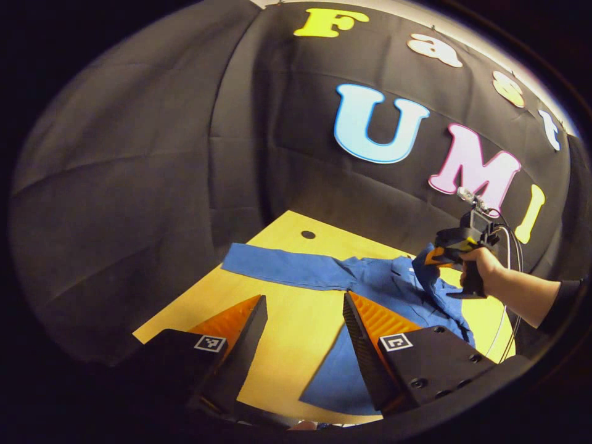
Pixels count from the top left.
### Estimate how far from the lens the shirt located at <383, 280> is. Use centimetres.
Depth: 50.0 centimetres.

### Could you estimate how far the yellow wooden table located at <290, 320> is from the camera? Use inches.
Around 13.5 inches.

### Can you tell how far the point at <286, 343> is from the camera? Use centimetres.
Around 29.3 centimetres.

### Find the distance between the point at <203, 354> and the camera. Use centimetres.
Somewhere near 5.9 centimetres.

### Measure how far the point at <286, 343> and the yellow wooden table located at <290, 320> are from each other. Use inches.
About 2.3 inches.

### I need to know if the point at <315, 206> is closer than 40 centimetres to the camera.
No

